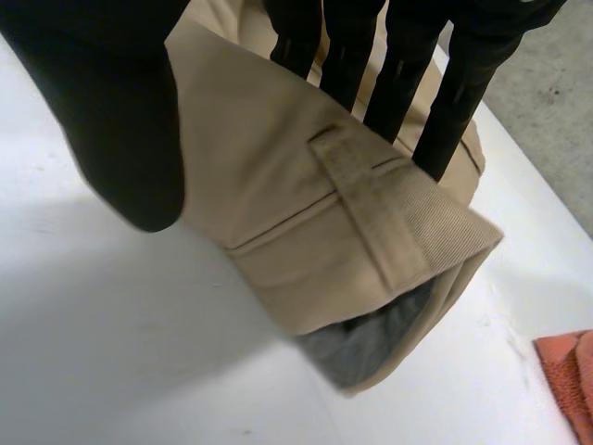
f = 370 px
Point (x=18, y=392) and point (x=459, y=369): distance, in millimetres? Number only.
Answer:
195
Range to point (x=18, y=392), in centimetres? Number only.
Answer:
10.5
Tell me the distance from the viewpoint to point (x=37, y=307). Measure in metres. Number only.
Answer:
0.117
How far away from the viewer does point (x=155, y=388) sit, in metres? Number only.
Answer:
0.122
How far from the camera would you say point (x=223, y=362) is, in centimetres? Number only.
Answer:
13.6
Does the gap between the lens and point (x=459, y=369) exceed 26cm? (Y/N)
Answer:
N.
